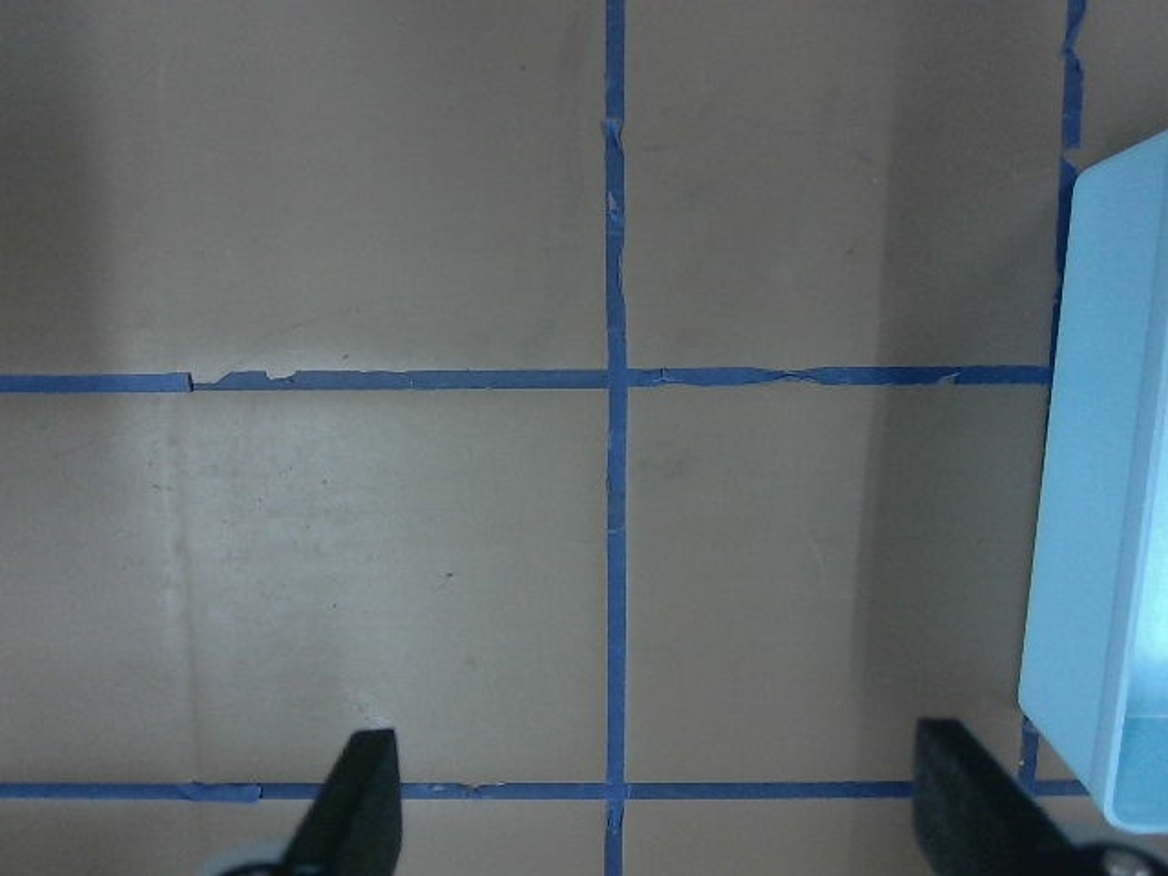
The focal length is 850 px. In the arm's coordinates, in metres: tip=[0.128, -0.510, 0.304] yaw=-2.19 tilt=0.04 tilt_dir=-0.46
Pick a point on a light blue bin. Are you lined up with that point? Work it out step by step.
Light blue bin: pixel (1092, 692)
Spot straight below the gripper: (615, 504)
Offset right in the picture ≈ 0.220 m
Offset up in the picture ≈ -0.083 m
Picture right, in the arm's axes = (cos(yaw), sin(yaw)) = (cos(-2.19), sin(-2.19)) = (-0.580, -0.814)
Picture up, in the arm's axes = (-sin(yaw), cos(yaw)) = (0.814, -0.580)
Move = offset right · picture right + offset up · picture up = 0.220 · (-0.580, -0.814) + (-0.083) · (0.814, -0.580) = (-0.195, -0.131) m
Target = tip + move = (0.128, -0.510) + (-0.195, -0.131) = (-0.067, -0.641) m
Length of the move = √((-0.195)² + (-0.131)²) = 0.235 m
Lined up (within 0.02 m)? 0.235 ≥ 0.02, so no
